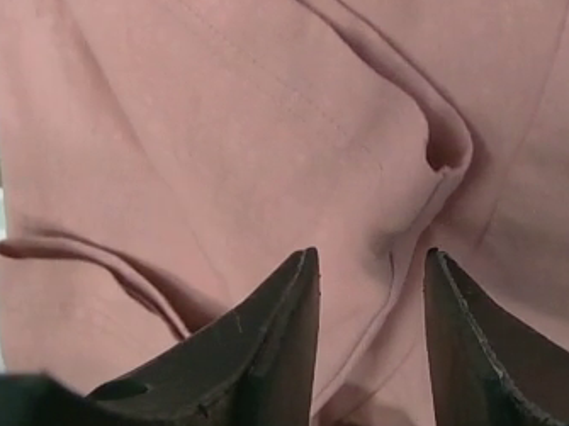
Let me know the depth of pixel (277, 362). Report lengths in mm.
91 mm.
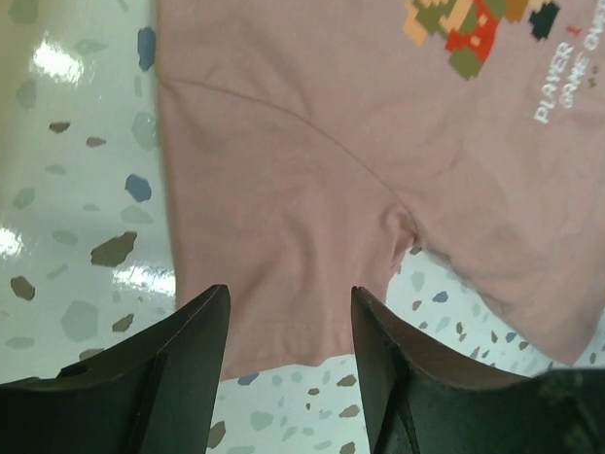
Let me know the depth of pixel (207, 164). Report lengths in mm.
224 mm.
